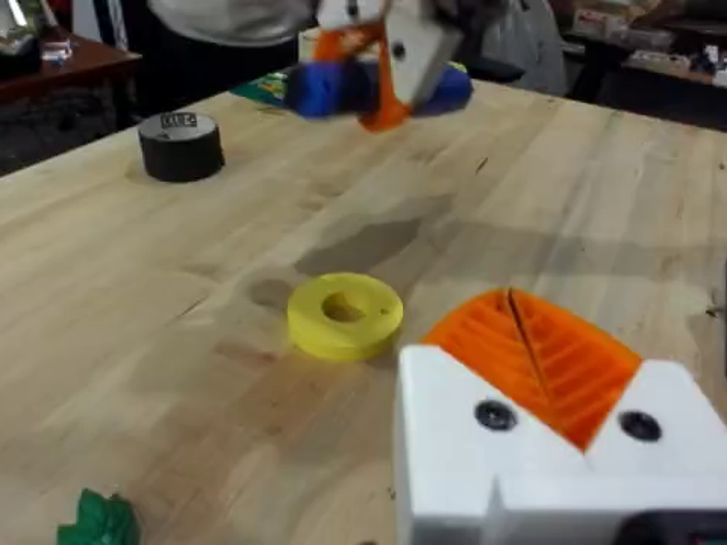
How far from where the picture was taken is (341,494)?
314 millimetres

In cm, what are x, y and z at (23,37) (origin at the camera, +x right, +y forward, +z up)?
(-79.9, 131.9, 55.4)

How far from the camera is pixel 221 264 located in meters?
0.488

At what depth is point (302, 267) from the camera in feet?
1.614

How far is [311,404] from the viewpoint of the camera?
1.198 feet

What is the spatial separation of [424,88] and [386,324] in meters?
0.168

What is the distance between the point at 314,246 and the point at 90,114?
3.111 m

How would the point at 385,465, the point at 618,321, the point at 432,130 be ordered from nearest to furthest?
1. the point at 385,465
2. the point at 618,321
3. the point at 432,130

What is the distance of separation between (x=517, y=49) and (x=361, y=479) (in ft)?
5.023

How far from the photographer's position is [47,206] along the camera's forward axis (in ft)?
1.811

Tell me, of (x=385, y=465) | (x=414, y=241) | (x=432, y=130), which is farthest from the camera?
(x=432, y=130)

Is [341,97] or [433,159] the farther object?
[433,159]

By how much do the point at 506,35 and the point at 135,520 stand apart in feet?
5.148

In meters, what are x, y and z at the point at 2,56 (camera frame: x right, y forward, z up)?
(-0.726, 1.127, 0.434)

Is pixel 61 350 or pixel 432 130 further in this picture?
pixel 432 130

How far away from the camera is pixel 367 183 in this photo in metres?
0.632

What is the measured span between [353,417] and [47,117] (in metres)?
3.341

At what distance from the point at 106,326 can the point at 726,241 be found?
1.959 feet

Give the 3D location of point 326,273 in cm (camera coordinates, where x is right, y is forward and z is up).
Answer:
(-3.2, 48.5, -0.1)

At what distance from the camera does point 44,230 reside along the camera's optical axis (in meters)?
0.519

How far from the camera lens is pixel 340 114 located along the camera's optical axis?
15.05 inches

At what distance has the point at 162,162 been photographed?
59.5 cm

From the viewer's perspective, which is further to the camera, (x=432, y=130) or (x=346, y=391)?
(x=432, y=130)
